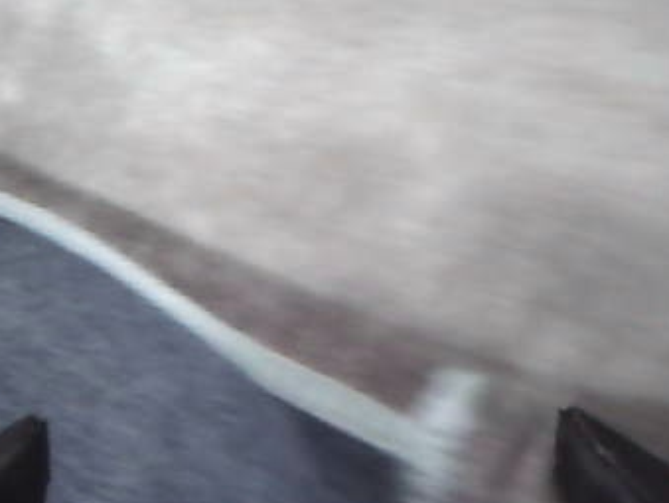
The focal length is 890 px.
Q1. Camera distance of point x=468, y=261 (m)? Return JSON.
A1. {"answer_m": 0.143}

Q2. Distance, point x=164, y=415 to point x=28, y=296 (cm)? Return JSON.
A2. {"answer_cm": 5.2}

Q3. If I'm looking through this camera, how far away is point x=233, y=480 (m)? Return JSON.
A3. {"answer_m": 0.158}

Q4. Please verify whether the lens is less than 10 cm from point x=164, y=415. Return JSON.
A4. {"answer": false}

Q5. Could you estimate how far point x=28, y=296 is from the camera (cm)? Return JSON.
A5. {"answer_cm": 20.1}

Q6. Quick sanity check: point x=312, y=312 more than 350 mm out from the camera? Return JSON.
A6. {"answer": false}

